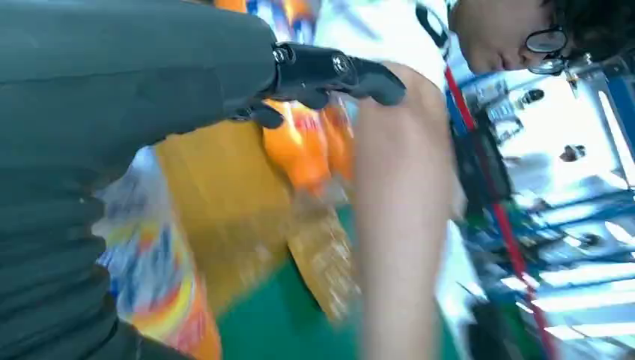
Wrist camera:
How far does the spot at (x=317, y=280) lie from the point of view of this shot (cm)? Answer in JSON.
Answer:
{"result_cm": 37.9}
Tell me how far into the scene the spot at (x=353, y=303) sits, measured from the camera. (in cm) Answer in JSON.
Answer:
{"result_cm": 41.3}
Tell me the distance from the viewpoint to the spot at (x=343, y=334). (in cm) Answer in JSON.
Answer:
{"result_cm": 39.5}
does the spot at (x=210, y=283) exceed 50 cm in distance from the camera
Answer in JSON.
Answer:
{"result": false}
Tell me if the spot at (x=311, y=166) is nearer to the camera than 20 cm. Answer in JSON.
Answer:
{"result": false}
